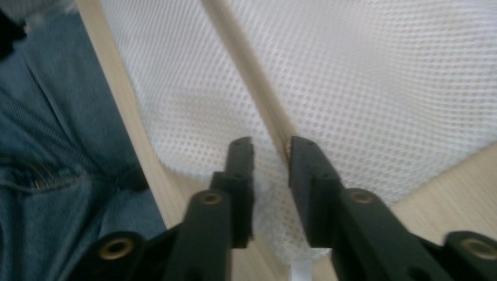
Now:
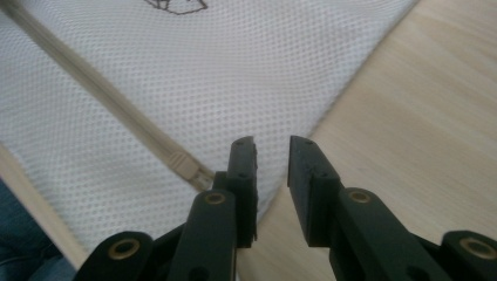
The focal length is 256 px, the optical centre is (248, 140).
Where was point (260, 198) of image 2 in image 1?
hidden
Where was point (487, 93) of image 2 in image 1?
out of view
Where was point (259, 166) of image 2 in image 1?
hidden
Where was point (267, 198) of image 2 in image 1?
hidden
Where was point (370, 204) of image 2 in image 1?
on the gripper
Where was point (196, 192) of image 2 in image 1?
hidden
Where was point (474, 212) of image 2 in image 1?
out of view
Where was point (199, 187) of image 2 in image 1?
hidden
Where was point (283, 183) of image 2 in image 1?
hidden
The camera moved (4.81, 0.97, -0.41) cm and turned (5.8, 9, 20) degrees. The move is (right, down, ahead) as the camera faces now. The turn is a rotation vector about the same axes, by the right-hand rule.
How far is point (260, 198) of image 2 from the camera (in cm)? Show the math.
Match in image 1: hidden, so can't triangulate
Depth ~ 13.6 cm
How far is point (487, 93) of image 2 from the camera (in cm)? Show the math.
Match in image 1: out of view, so can't triangulate
Depth ~ 14.9 cm
